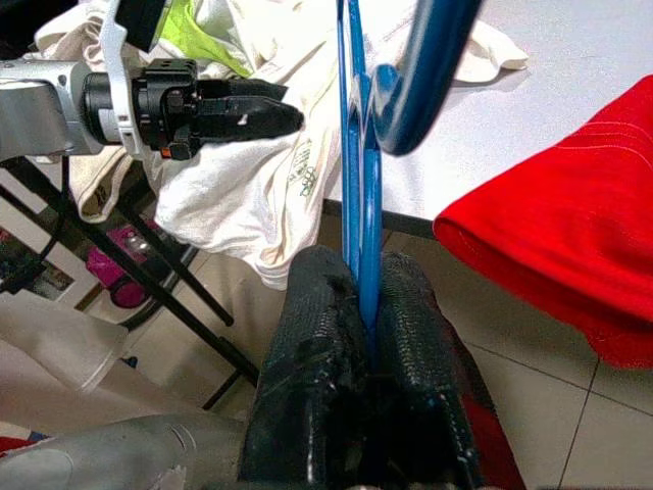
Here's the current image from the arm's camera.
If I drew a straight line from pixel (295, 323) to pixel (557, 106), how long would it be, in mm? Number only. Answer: 254
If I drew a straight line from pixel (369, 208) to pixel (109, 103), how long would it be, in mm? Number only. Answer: 247
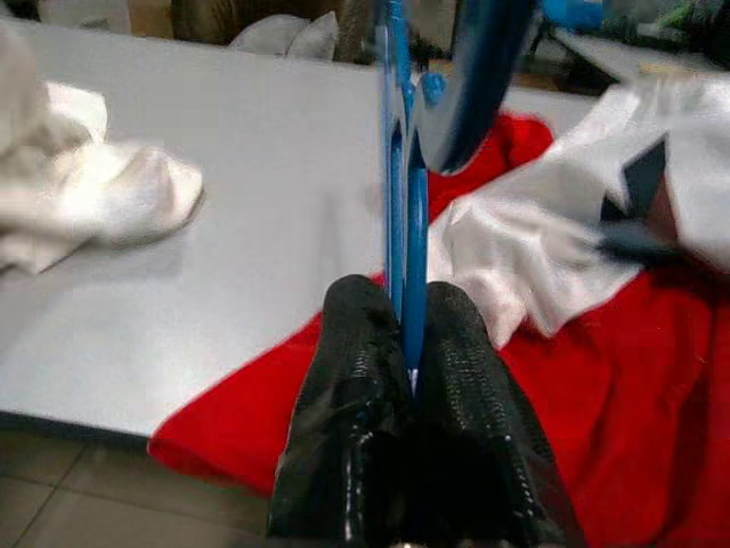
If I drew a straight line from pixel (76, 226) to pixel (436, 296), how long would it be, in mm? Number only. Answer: 251
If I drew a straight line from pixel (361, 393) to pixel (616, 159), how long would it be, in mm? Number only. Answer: 217
